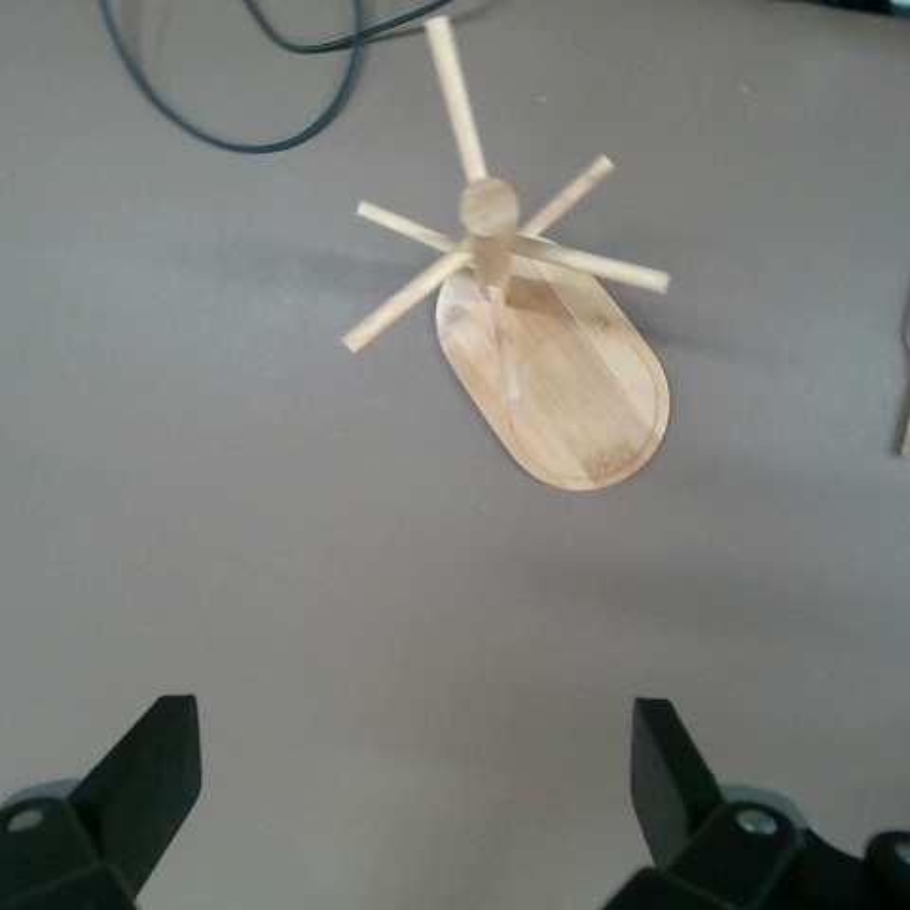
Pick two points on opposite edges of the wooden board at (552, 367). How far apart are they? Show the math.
True span ≈ 13.6 cm
Edge pixels: (484, 416), (625, 317)
Span in pixels = √((625 - 484)² + (416 - 317)²) = 172 px
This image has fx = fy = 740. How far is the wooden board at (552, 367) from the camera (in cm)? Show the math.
Depth = focal length · true span / span in pixels = 740 · 13.6 / 172 = 58.5 cm
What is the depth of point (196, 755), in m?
0.154
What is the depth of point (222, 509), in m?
0.623
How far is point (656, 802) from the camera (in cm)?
13.1
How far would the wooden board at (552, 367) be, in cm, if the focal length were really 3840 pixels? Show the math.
Depth = focal length · true span / span in pixels = 3840 · 13.6 / 172 = 303.6 cm
